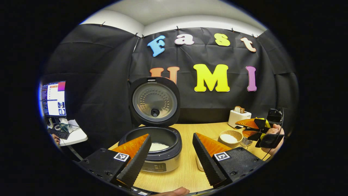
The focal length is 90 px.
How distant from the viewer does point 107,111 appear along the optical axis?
66.6 centimetres

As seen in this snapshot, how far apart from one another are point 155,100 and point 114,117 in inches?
27.16

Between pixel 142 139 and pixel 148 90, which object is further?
pixel 148 90

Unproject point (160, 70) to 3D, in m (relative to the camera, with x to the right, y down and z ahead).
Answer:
(-0.133, -0.331, 0.835)

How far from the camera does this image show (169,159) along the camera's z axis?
166 millimetres

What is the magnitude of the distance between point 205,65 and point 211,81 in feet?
0.589

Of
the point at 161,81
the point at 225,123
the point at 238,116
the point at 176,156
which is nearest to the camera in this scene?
the point at 176,156

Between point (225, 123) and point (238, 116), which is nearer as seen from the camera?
point (238, 116)

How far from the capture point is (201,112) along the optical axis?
771mm

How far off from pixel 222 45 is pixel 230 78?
1.367ft

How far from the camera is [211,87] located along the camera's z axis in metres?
0.726

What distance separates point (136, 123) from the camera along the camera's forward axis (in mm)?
882

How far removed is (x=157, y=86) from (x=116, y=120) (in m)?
0.758

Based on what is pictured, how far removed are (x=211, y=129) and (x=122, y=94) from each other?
95.7 cm

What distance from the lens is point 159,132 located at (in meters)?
0.357

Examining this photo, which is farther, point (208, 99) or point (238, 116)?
point (208, 99)

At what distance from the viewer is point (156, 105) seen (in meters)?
0.361

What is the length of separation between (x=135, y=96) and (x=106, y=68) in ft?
2.268

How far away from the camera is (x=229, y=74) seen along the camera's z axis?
0.651 meters

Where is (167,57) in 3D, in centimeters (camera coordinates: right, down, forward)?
(-6.6, -49.6, 81.9)

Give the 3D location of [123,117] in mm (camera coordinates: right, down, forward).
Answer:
(-557, 231, 819)

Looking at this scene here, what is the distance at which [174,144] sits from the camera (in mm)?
228

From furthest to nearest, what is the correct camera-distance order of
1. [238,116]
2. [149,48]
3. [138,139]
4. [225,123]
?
[149,48], [225,123], [238,116], [138,139]
